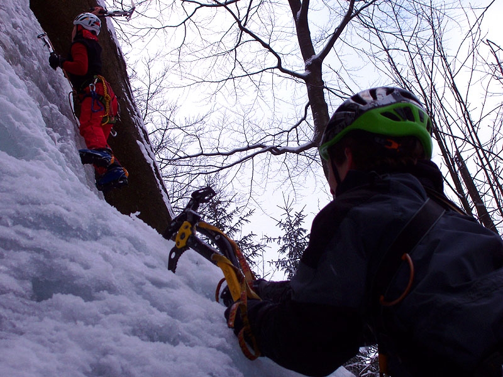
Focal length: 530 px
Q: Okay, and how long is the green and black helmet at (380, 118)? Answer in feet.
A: around 0.9 ft
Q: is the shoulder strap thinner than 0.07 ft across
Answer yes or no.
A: No.
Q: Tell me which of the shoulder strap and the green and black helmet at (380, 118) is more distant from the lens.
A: My answer is the green and black helmet.
